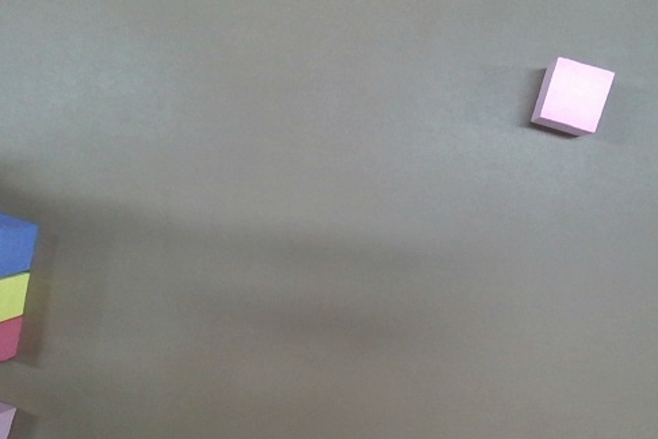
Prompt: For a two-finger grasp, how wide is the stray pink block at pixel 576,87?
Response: That'd be about 6.4 centimeters.

